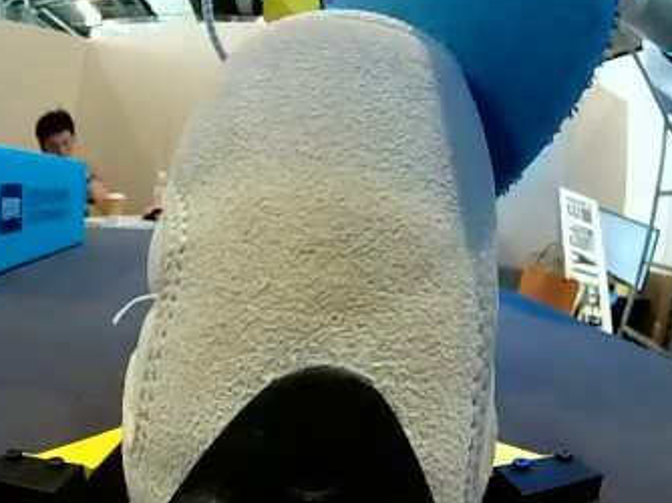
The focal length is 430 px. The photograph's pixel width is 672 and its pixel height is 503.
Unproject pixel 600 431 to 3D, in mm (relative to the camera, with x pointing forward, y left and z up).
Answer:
(178, -142, -91)

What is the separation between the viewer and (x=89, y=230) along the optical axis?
79.6 centimetres

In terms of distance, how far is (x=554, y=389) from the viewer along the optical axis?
0.769 feet

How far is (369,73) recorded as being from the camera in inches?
2.51

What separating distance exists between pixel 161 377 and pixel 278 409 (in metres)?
0.02

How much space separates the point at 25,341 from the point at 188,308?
0.24 meters

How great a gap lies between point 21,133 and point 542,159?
3.04 meters

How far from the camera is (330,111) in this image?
0.06 meters

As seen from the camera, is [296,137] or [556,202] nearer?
[296,137]

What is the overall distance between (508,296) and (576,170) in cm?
232.4

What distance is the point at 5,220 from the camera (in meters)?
0.36

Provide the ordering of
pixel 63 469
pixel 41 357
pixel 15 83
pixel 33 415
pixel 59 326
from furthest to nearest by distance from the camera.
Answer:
pixel 15 83
pixel 59 326
pixel 41 357
pixel 33 415
pixel 63 469

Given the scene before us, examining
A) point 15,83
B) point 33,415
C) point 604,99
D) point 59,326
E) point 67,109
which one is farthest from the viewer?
point 604,99

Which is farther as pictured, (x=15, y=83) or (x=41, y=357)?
(x=15, y=83)

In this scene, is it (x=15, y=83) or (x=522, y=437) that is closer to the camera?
(x=522, y=437)

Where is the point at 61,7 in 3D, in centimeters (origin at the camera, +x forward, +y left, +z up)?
(401.6, 345.1, 328.2)

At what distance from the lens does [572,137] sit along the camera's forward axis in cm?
231.5

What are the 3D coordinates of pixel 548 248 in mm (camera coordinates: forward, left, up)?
(2293, -1255, 29)

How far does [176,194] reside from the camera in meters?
0.06

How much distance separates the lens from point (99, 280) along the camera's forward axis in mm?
390

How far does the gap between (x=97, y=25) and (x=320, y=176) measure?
614.0 centimetres

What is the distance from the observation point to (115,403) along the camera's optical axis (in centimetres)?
16.8

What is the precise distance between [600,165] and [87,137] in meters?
3.35
